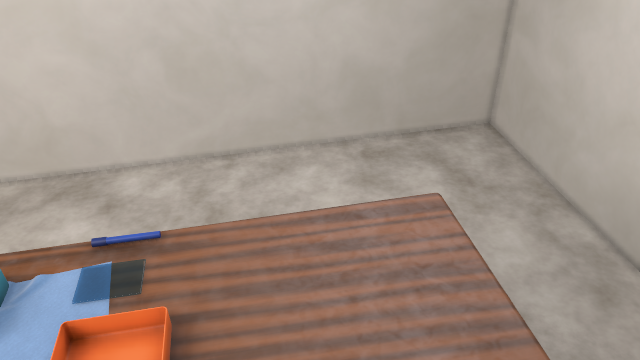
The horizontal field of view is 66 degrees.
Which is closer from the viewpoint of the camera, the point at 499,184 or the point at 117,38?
the point at 117,38

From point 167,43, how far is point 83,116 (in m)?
0.60

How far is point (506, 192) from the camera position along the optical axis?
247.0cm

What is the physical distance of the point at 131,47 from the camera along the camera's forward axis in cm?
239.9

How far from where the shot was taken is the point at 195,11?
236.1 centimetres

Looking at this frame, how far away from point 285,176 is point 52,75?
4.103 ft

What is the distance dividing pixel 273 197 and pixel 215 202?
11.48 inches

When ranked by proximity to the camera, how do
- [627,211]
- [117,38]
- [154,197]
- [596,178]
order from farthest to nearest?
[154,197] > [117,38] > [596,178] > [627,211]

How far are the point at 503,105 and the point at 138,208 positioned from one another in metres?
2.11

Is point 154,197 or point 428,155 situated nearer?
point 154,197

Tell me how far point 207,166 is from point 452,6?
1580 mm

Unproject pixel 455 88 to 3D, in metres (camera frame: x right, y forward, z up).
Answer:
(0.795, 2.877, 0.537)

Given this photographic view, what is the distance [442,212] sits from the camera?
1.16 meters

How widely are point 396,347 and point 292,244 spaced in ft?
1.09

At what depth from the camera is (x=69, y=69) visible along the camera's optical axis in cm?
240.2

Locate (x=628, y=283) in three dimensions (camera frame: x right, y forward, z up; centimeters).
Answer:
(123.0, 195.6, -41.3)

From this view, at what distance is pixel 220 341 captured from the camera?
87.5 cm

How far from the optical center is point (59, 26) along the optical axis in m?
2.28

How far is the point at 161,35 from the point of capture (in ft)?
7.85

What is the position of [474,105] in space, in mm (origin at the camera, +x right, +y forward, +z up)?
(936, 2970, 451)

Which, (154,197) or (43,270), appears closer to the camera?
(43,270)

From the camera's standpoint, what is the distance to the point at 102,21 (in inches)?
90.85

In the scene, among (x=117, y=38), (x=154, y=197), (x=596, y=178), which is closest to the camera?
(x=596, y=178)
